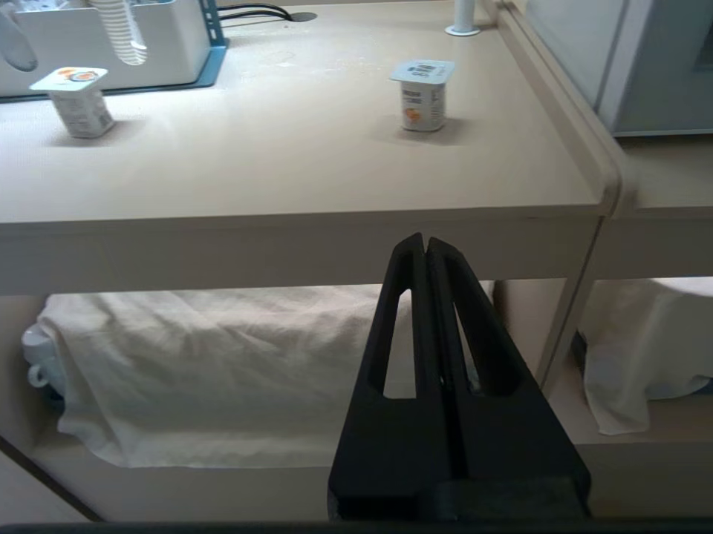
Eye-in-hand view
- Depth to the spot at pixel <691, 450>, please. Report lengths in metres. Format: JSON
- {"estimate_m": 0.781}
- Depth to the spot at pixel <237, 27>, please. Report lengths in metres. Format: JSON
- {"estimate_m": 0.866}
- Depth to the spot at pixel <226, 489>, please. Report lengths in metres. Format: JSON
- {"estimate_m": 0.857}
- Depth to the spot at pixel <106, 85>, please. Report lengths in metres. Format: JSON
- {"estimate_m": 0.669}
- Depth to the spot at pixel <172, 410>, please. Report lengths in metres. Format: JSON
- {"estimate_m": 0.832}
